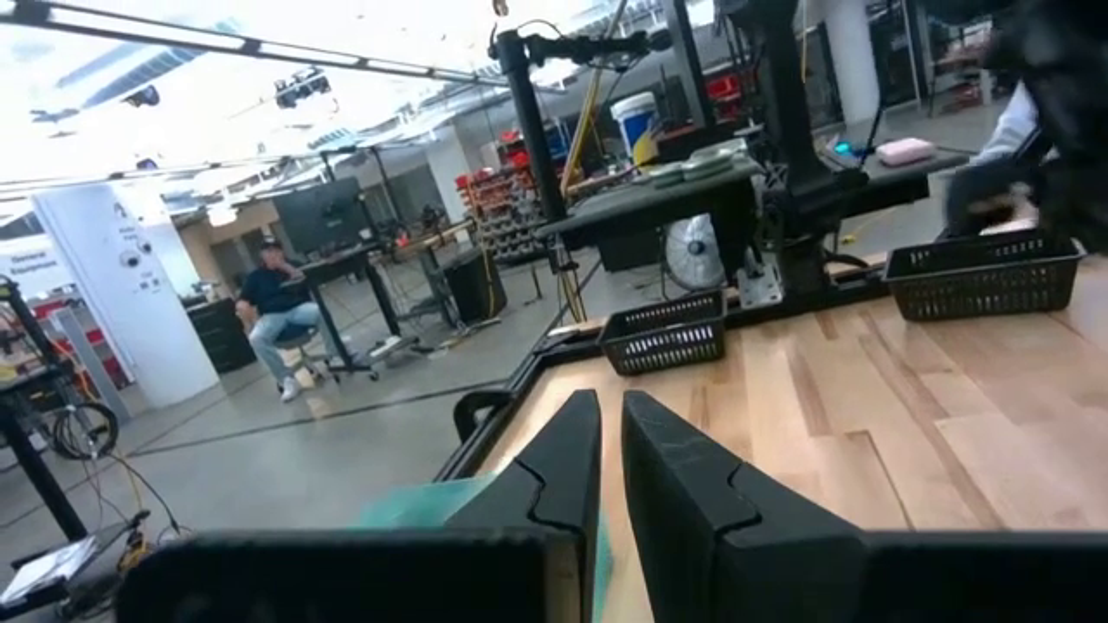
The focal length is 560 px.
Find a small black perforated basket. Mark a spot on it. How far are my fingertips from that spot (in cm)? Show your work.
Where the fingertips would meet: pixel (610, 414), depth ~ 11.0 cm
Small black perforated basket: pixel (663, 336), depth ~ 63.6 cm
Forward = object depth - fingertip depth = 63.6 - 11.0 = 52.6 cm
Right of the fingertips ~ 10.9 cm
Down from the fingertips ~ 0.3 cm
Total distance = sqrt(forward**2 + right**2 + down**2) = sqrt(52.6**2 + 10.9**2 + 0.3**2) = 53.7 cm
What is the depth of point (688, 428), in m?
0.087
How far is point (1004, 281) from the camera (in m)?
0.507
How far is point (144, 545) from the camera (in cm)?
258.9
